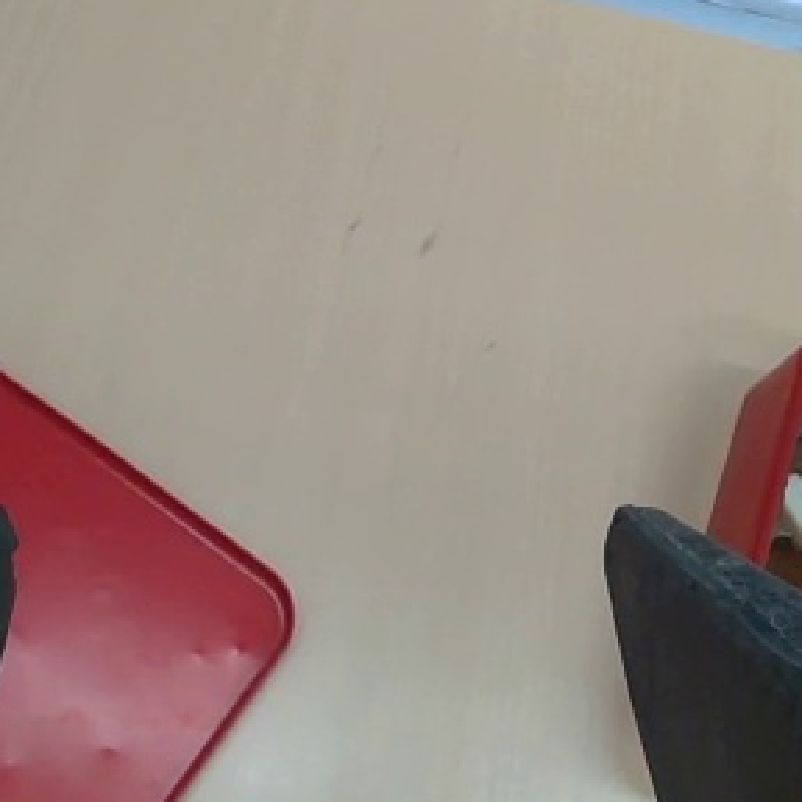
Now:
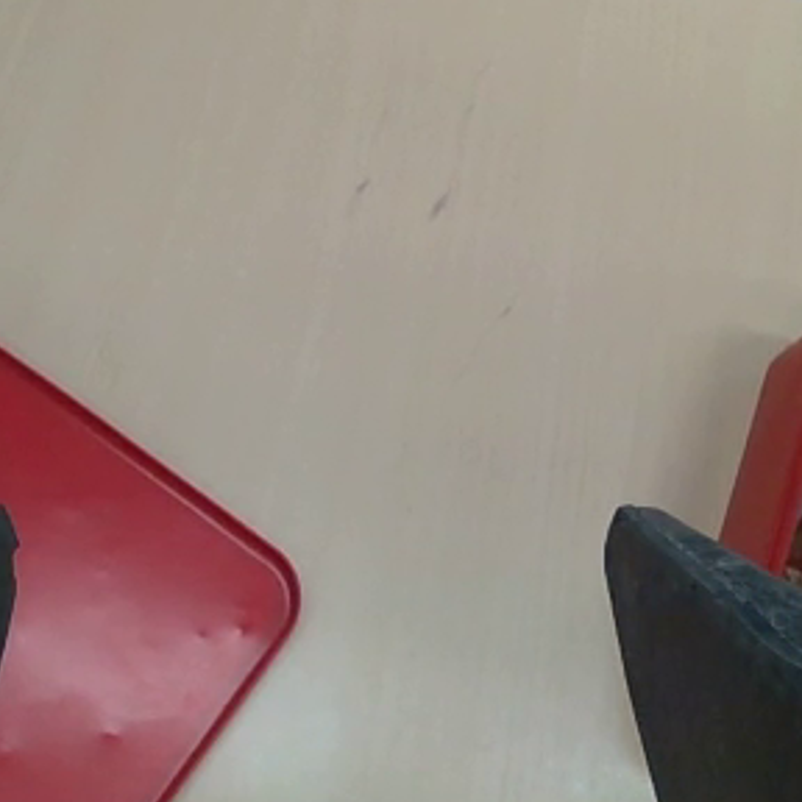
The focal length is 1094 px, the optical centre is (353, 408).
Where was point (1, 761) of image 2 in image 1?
[2, 774]
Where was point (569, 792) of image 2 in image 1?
out of view
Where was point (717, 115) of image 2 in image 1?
[693, 159]
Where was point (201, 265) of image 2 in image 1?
[200, 299]
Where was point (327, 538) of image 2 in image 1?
[320, 560]
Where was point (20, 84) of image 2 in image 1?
[28, 126]
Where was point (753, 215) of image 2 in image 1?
[728, 254]
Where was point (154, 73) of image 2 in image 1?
[156, 117]
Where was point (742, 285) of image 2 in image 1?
[718, 320]
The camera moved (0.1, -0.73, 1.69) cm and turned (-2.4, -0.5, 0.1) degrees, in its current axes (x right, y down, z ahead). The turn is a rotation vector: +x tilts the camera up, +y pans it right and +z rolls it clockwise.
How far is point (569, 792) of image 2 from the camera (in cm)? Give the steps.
Match in image 1: out of view, so can't triangulate
Depth ≈ 38.3 cm
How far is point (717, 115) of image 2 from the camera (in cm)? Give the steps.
Match in image 1: (693, 159)
Lens distortion: small
Without the rotation = (693, 159) rotated by (2.4, 0.5, -0.1) degrees = (707, 109)
Parallax in x = 707 - 717 = -10 px
Pixels from centre = 707 - 353 = 354 px
Depth = (focal length · move right - pixels from centre · move ahead) / parallax = (1094 · 0.1 - 354 · 1.69) / (-10) = (109.4 - 598.26) / (-10) = -488.86 / (-10) = 48.9 cm
